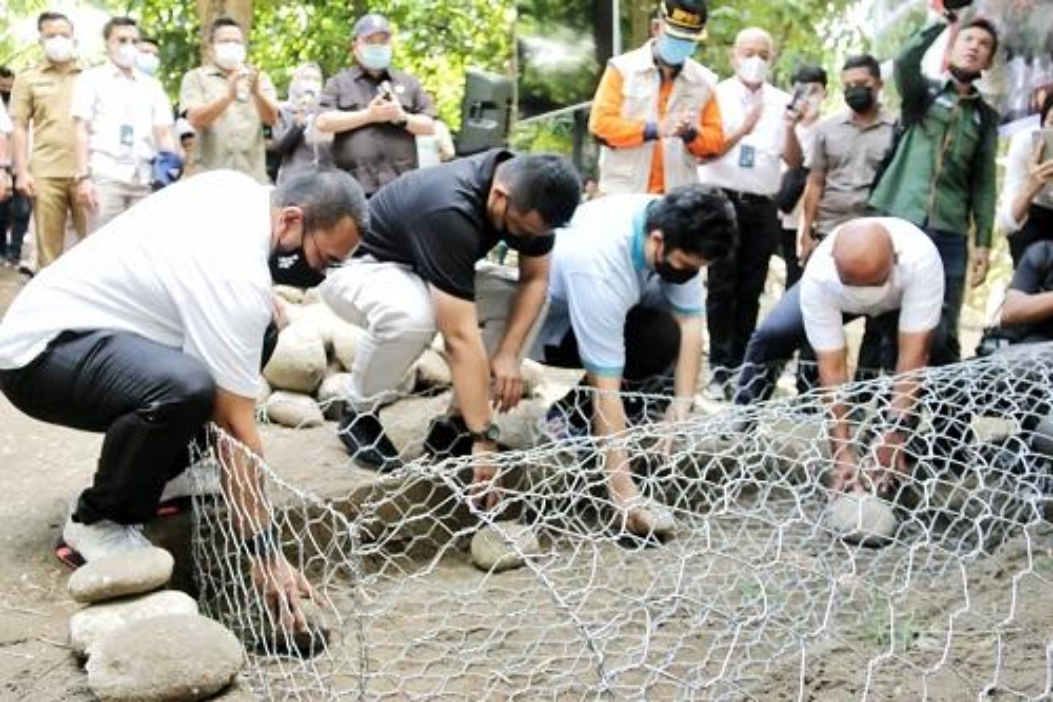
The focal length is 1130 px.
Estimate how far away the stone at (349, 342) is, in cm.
402.3
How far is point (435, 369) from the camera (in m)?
3.990
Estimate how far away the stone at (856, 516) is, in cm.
301.0
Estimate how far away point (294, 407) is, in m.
3.602
